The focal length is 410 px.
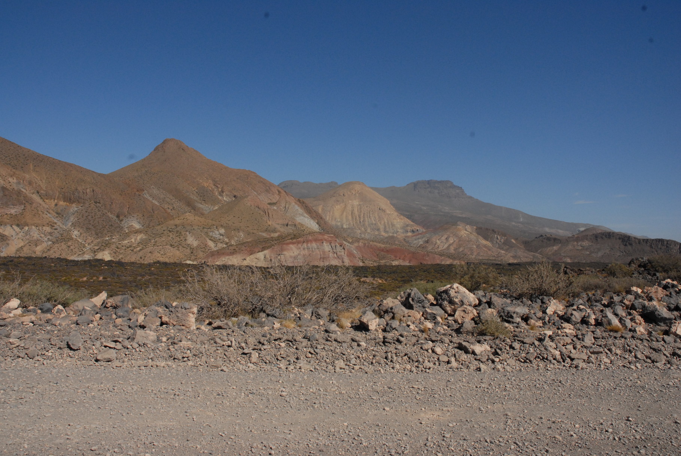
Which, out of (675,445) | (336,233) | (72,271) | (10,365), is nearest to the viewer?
(675,445)

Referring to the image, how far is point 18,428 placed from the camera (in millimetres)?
4441

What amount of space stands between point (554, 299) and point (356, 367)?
25.2 feet

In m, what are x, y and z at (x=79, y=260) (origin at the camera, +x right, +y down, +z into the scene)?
(-24.99, 3.14, 39.66)

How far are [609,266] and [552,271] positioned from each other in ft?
41.2

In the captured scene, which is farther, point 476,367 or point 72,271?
point 72,271

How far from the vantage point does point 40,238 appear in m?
50.7

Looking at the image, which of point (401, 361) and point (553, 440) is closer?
point (553, 440)

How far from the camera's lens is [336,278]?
44.3ft

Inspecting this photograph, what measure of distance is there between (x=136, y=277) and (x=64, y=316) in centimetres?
2280

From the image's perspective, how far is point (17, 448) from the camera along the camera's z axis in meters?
4.05

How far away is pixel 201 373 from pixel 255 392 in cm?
116

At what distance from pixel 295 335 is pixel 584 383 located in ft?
16.0

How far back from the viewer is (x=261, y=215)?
6681 cm

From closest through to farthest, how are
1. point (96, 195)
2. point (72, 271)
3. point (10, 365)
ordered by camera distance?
point (10, 365) < point (72, 271) < point (96, 195)

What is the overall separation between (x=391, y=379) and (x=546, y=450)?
2.44 meters

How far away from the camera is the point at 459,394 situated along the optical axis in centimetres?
580

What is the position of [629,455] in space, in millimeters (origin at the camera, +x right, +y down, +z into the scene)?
(3008, 2364, 4305)

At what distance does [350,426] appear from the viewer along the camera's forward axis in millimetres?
4785

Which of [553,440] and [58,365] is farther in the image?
[58,365]

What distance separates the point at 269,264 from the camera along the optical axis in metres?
41.9

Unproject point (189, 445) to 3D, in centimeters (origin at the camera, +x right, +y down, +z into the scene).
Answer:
(-154, 223, 424)

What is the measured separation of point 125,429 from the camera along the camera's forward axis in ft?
14.8
